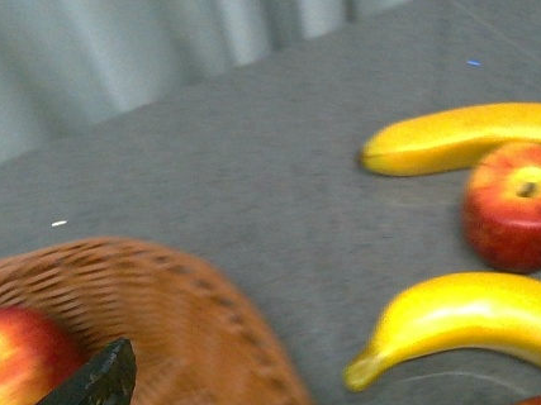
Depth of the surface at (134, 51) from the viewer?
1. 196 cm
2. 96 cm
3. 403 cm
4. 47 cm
4
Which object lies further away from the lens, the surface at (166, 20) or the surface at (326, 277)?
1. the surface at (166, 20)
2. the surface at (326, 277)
1
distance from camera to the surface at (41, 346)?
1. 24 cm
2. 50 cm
1
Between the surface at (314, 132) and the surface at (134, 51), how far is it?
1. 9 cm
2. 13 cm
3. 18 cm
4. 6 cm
3
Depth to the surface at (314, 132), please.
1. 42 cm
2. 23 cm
1
